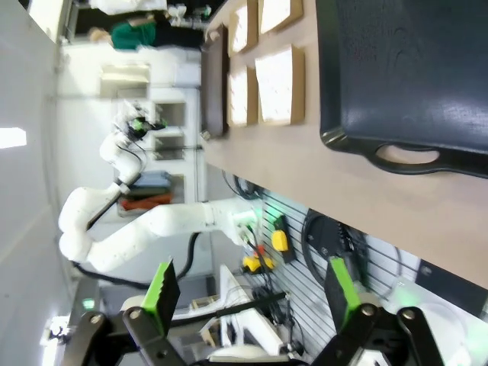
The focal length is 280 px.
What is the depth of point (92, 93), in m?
3.674
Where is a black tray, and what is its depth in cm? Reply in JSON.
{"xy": [404, 64], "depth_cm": 25.5}
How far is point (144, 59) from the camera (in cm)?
384.2
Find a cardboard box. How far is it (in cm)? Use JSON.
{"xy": [242, 97], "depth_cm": 67.7}
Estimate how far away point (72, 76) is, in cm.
350.3
